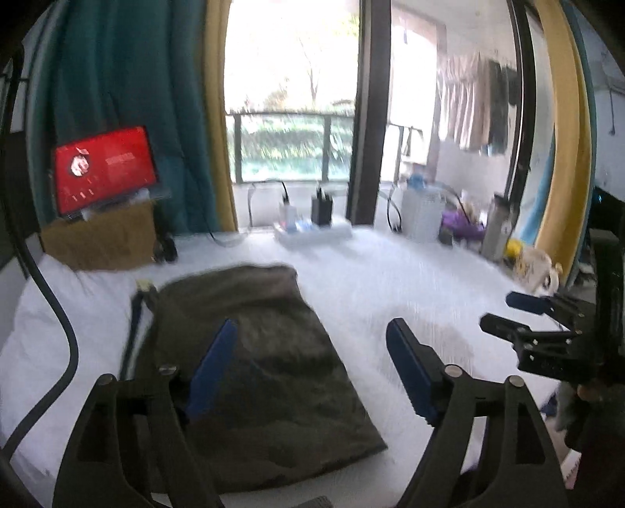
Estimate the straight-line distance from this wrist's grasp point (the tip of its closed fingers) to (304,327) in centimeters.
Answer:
18.2

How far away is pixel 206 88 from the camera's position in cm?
34.7

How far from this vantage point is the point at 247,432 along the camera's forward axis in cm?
17.5

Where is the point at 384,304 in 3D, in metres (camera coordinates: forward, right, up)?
(0.377, 0.121, -0.077)

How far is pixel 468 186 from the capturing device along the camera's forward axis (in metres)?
2.132

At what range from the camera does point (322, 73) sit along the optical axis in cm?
144.8

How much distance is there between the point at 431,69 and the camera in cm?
144.2

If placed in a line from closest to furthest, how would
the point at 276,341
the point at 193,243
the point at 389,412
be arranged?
the point at 389,412 → the point at 276,341 → the point at 193,243

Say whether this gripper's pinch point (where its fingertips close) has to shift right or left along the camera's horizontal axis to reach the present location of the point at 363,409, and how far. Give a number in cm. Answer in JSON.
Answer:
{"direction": "right", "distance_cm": 5.6}

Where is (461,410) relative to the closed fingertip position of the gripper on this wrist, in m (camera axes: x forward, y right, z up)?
(-0.080, 0.046, -0.011)

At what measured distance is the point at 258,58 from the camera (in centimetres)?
130.4

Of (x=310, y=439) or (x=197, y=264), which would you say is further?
(x=197, y=264)

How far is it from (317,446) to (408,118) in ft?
8.397

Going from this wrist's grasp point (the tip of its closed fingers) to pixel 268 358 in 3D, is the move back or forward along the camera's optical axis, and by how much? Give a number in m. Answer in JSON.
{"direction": "forward", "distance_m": 0.114}

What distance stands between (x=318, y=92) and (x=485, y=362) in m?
1.929

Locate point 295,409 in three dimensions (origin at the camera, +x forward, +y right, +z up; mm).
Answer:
(207, -15, -153)

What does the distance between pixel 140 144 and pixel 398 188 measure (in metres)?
0.660

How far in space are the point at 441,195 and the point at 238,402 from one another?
61.5 cm

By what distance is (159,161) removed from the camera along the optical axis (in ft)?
1.448

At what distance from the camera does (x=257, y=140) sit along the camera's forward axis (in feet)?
5.968

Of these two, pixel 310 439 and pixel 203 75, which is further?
pixel 203 75

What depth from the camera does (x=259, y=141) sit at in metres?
1.825

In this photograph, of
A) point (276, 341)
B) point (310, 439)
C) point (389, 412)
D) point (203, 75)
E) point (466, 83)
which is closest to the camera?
point (310, 439)

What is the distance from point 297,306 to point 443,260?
37.9 centimetres

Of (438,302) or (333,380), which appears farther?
(438,302)

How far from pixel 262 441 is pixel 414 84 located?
263.6 centimetres

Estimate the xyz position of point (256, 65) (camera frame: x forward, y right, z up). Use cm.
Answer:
(133.8, -40.6, 145.1)
